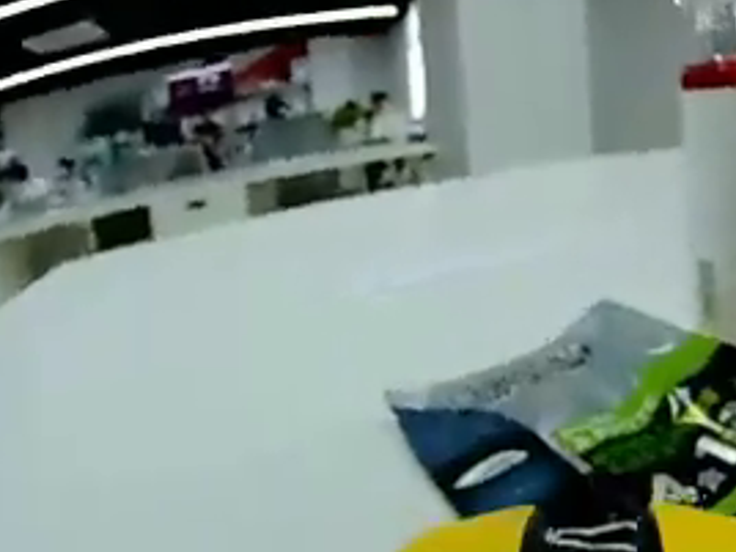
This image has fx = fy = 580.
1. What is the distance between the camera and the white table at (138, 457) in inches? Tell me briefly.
The depth is 9.5 inches.
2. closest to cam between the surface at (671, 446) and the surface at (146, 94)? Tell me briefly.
The nearer one is the surface at (671, 446).
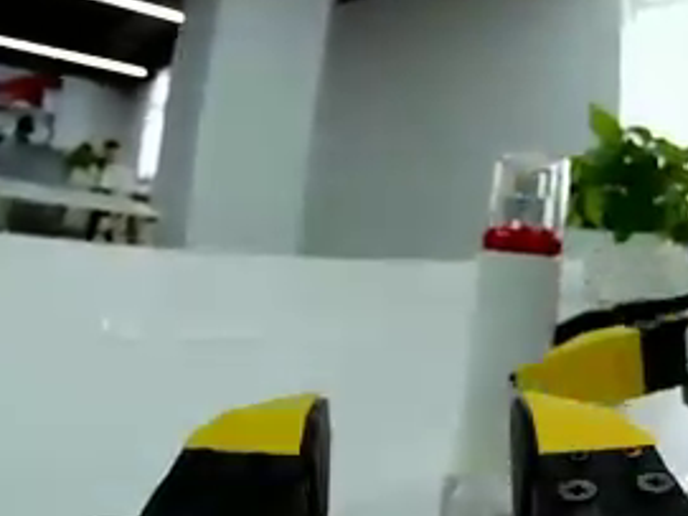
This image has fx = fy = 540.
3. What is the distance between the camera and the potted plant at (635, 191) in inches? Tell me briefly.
The depth is 35.1 inches.
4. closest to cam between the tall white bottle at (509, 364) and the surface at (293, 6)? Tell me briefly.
The nearer one is the tall white bottle at (509, 364).
